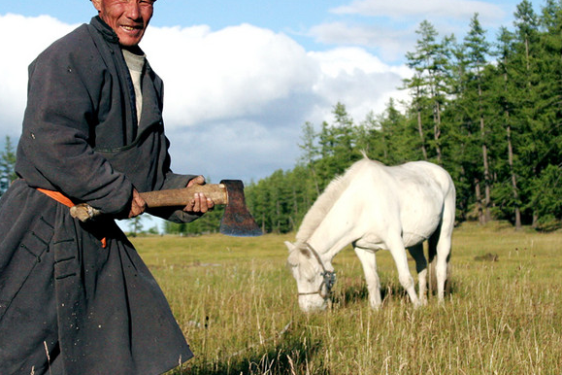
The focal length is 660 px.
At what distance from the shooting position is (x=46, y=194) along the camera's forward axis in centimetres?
334

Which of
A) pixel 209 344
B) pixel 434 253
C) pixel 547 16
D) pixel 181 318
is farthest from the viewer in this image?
pixel 547 16

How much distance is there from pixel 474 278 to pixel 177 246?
96.4ft

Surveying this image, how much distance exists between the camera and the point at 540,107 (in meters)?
51.4

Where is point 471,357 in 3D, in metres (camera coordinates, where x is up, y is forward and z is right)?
(-1.38, 5.37, 1.55)

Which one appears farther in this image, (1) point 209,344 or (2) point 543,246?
(2) point 543,246

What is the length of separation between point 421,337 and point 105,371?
144 inches

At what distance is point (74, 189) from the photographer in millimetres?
3141

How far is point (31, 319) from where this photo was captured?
3.22 metres

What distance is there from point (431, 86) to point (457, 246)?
1018 inches

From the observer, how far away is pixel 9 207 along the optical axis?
335 centimetres

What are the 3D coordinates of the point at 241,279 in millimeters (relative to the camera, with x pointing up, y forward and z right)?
(-1956, 14060, -850)

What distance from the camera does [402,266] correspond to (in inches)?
374

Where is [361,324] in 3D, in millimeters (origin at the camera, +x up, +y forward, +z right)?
(-1421, 6827, 834)

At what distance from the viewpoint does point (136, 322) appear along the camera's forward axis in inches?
135

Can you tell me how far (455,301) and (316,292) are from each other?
214 cm

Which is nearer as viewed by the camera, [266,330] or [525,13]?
[266,330]

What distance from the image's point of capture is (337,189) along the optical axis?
9.86 metres

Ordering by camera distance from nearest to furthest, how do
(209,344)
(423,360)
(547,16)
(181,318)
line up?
(423,360) → (209,344) → (181,318) → (547,16)

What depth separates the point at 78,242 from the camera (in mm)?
3331

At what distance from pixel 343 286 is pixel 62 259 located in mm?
9037

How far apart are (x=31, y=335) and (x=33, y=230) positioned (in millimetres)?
510
